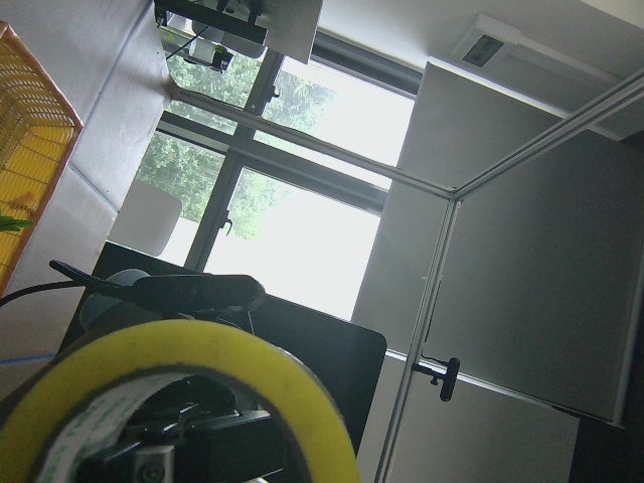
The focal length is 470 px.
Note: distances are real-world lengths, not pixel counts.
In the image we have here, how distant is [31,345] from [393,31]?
7.344ft

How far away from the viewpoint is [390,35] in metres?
2.53

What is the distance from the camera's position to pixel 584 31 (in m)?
2.03

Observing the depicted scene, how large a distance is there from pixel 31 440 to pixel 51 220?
35.61 inches

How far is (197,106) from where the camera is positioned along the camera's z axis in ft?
4.35

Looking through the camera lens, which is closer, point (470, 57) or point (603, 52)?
point (603, 52)

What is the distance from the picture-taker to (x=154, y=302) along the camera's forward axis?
320 mm

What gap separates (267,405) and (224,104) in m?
1.27

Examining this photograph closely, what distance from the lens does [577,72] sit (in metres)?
2.27

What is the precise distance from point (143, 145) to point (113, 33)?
1.408 feet

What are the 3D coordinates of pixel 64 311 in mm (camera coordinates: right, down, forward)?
(-633, 165, 1149)

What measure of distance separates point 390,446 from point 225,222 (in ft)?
5.58

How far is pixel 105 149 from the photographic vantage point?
1.05 meters

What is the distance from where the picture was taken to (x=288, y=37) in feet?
4.16

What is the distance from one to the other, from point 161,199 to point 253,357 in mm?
2402

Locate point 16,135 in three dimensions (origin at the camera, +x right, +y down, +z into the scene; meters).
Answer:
(-0.455, -0.162, 0.693)

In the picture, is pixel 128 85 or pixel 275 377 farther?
pixel 128 85

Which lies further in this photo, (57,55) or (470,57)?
(470,57)

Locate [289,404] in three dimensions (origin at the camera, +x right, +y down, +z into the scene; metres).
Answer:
(-0.011, 0.051, 0.151)

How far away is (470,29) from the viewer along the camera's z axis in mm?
2263

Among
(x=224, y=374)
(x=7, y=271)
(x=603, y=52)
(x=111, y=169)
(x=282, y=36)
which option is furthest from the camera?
(x=603, y=52)

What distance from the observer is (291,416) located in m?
0.15

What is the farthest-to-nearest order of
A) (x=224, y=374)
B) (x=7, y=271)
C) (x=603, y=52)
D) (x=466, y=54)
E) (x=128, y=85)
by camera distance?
1. (x=466, y=54)
2. (x=603, y=52)
3. (x=128, y=85)
4. (x=7, y=271)
5. (x=224, y=374)
